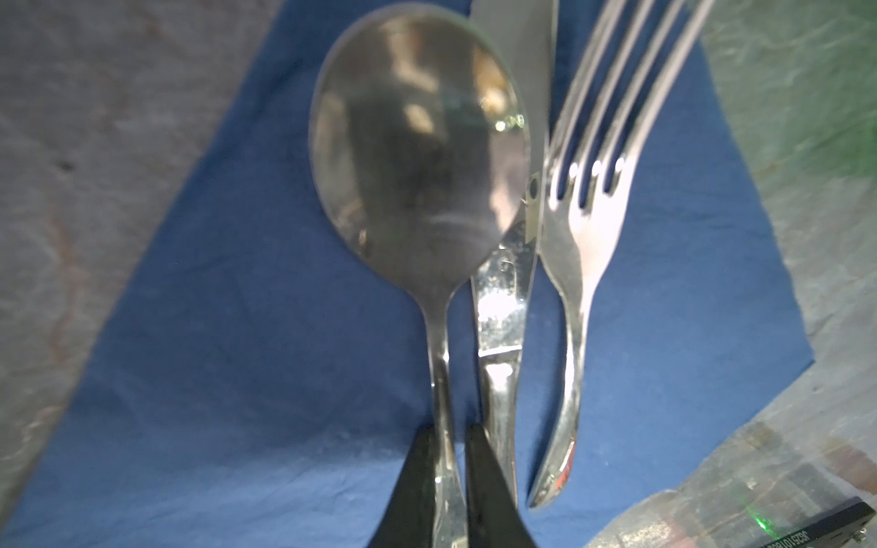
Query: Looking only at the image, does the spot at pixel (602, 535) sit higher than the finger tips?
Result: No.
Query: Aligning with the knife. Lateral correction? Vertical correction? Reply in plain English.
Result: Slide 1.4 centimeters right and 9.9 centimeters up.
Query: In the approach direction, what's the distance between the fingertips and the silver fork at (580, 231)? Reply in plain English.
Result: 0.6 centimeters or so.
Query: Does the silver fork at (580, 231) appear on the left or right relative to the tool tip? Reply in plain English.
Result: From what I can see, right.
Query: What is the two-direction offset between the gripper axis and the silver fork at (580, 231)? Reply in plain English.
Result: Move 3.3 centimeters right and 6.3 centimeters up.
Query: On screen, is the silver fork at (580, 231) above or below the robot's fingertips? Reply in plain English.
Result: In the frame, the silver fork at (580, 231) is above the robot's fingertips.
